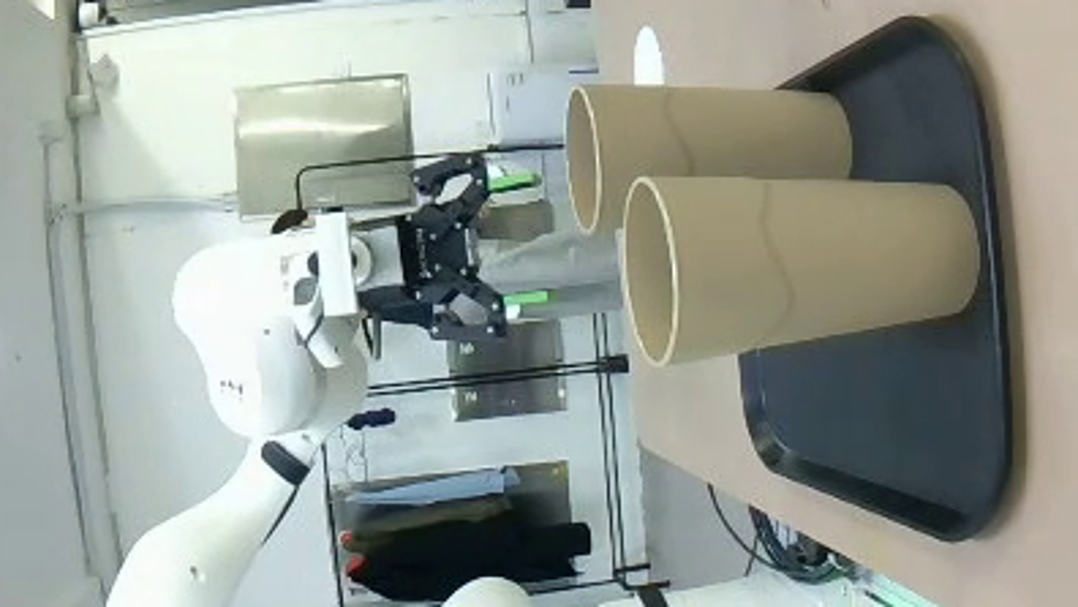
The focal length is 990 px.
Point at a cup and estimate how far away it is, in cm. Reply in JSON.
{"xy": [733, 262], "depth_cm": 40.3}
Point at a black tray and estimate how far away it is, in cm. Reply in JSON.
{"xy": [891, 423], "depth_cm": 53.4}
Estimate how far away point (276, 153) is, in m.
4.516
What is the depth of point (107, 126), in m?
4.486
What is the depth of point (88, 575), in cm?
432.3
